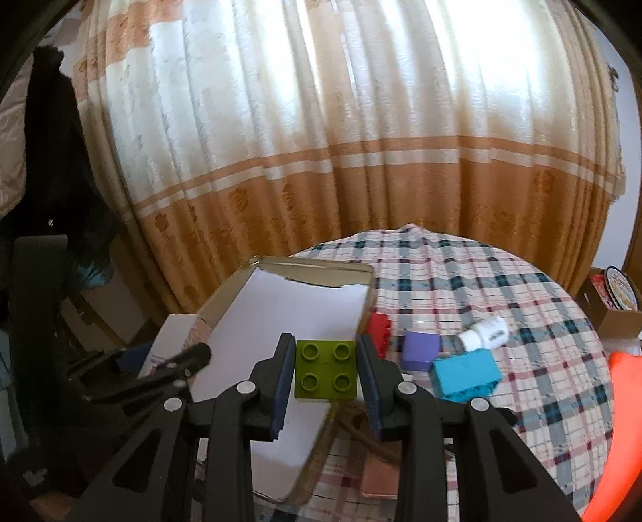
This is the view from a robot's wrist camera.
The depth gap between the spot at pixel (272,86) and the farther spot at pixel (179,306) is 611 mm.
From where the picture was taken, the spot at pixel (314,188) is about 646 mm away.
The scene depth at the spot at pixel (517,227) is 568 mm.
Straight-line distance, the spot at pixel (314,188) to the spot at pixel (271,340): 480 mm.
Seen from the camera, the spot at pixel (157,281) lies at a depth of 1005 mm.
